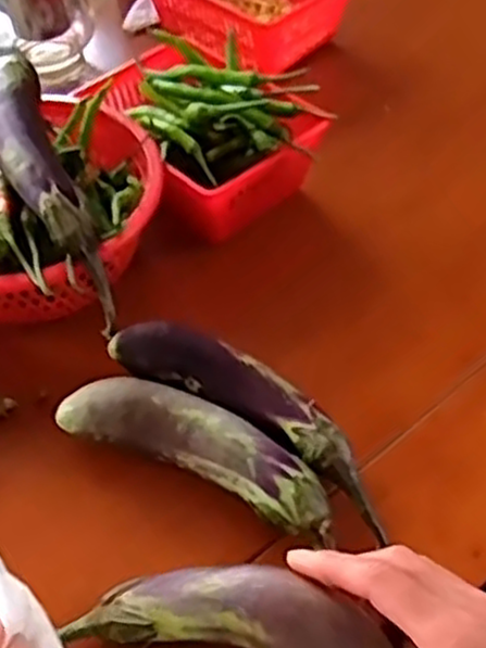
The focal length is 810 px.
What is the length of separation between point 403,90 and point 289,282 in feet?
0.740

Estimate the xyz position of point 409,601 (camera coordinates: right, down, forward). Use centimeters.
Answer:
(6.8, 11.4, 32.7)

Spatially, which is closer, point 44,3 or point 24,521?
point 24,521

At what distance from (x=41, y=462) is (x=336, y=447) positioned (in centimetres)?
16.9

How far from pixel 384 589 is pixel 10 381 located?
0.870 feet

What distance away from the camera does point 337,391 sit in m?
0.478

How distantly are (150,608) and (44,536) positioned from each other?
0.314ft

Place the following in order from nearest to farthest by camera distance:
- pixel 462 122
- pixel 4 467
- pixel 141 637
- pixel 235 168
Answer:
pixel 141 637
pixel 4 467
pixel 235 168
pixel 462 122

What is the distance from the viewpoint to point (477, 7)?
758mm

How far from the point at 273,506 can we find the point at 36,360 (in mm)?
187

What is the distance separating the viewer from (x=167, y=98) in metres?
0.558

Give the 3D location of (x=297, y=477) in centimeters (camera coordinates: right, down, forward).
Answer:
(2.7, 7.5, 39.5)

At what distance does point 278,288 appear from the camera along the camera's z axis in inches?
21.38

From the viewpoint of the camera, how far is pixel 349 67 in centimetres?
70.6

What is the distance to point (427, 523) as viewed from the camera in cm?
41.5

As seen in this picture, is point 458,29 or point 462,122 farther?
point 458,29

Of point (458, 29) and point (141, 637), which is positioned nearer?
point (141, 637)

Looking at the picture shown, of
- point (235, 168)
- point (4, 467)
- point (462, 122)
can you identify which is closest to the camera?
point (4, 467)

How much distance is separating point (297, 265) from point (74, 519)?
0.736 feet

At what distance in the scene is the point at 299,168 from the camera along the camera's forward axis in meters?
0.541

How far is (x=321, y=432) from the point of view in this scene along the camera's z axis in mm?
415

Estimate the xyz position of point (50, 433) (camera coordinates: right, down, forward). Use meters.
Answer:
(-0.112, 0.064, 0.465)

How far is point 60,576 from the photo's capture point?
0.410m
